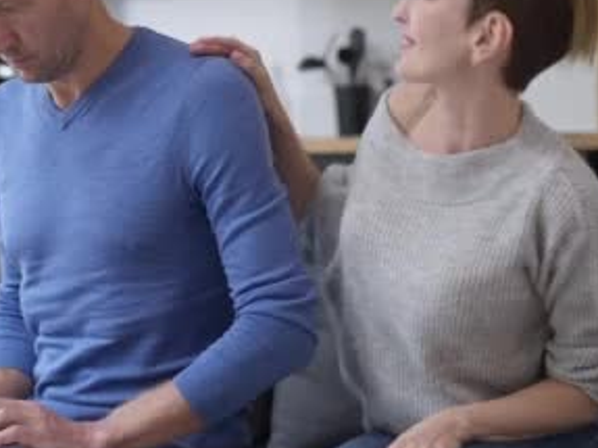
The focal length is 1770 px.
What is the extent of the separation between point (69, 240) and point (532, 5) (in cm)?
63

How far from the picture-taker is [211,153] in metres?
2.10

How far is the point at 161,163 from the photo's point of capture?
2.12 metres

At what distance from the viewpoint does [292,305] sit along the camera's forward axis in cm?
206

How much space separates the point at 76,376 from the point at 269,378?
0.28 meters

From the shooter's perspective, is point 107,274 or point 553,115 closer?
point 107,274

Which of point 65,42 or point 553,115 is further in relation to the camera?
point 553,115

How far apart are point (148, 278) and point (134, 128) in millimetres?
184

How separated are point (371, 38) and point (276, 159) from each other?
3.21 meters

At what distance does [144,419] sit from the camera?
2011 millimetres

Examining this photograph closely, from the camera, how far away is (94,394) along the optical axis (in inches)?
85.2

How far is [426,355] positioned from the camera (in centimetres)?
208

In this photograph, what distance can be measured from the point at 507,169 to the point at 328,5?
11.3ft

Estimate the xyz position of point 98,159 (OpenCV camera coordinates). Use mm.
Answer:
(-245, -79, 2167)

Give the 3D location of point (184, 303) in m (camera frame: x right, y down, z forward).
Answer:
(-0.14, 0.10, 2.14)

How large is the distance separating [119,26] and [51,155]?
19cm

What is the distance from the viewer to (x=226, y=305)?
218 cm

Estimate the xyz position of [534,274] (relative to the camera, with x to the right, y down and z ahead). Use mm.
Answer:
(273, 58, 2063)

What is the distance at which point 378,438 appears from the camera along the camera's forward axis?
7.06 feet

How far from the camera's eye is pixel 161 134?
2.13 metres
